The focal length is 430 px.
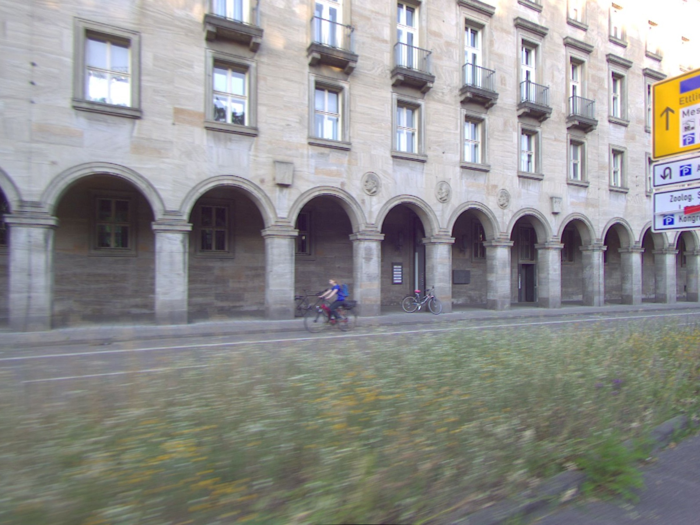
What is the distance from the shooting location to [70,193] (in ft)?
52.2

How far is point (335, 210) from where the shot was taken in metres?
20.5

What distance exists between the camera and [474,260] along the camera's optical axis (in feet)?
79.5

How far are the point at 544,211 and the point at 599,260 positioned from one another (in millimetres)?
5055

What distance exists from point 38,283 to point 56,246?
145 inches

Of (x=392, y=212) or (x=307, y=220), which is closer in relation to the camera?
(x=307, y=220)

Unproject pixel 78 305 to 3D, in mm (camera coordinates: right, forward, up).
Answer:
(-9734, 15921, -1473)

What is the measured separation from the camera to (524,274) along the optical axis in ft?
87.7

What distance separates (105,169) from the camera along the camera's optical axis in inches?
526

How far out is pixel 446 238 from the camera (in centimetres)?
1893

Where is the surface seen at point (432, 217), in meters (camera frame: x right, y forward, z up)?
(3.63, 18.74, 1.91)

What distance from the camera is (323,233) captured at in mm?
20192

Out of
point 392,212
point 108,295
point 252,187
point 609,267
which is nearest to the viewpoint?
point 252,187

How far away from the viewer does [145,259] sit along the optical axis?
16.9m

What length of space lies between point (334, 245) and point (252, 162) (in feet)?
20.7

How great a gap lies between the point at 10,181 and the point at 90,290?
16.1 ft

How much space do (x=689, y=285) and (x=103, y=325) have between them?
112 ft

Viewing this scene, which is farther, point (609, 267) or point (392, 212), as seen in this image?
point (609, 267)

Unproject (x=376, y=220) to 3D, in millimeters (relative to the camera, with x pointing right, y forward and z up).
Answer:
(1113, 17406, 1625)

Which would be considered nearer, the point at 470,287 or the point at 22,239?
the point at 22,239

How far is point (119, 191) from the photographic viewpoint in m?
16.6

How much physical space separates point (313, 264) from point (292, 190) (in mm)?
4800

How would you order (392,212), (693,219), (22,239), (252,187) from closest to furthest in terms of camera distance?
(693,219) < (22,239) < (252,187) < (392,212)
